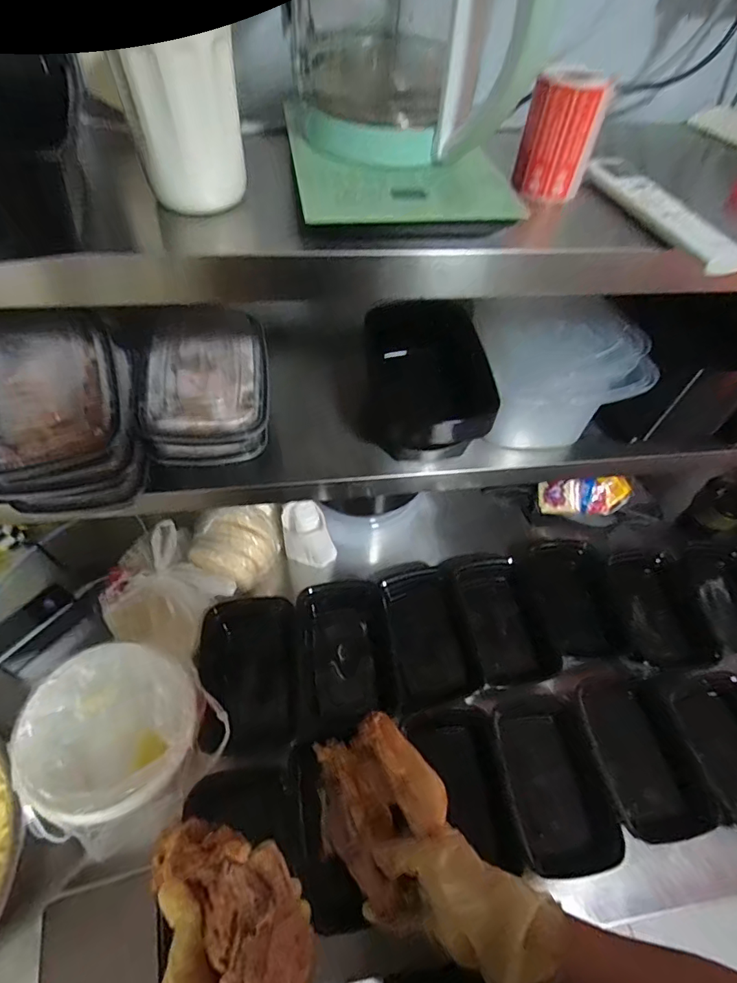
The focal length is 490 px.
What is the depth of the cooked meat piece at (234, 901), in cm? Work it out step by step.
Endpoints: (227, 826), (227, 982)
Actual size ≈ 13.9 cm
Apparent size = 982 - 826 = 156 px
Depth = focal length · actual size / apparent size = 490 · 13.9 / 156 = 43.7 cm
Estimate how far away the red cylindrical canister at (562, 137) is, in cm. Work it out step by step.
Endpoints: (581, 70), (532, 204)
Actual size ≈ 12.2 cm
Apparent size = √((581 - 532)² + (204 - 70)²) = 143 px
Depth = focal length · actual size / apparent size = 490 · 12.2 / 143 = 41.8 cm
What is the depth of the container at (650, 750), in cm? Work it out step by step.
Endpoints: (593, 677), (684, 840)
Actual size ≈ 27.6 cm
Apparent size = √((684 - 593)² + (840 - 677)²) = 187 px
Depth = focal length · actual size / apparent size = 490 · 27.6 / 187 = 72.3 cm
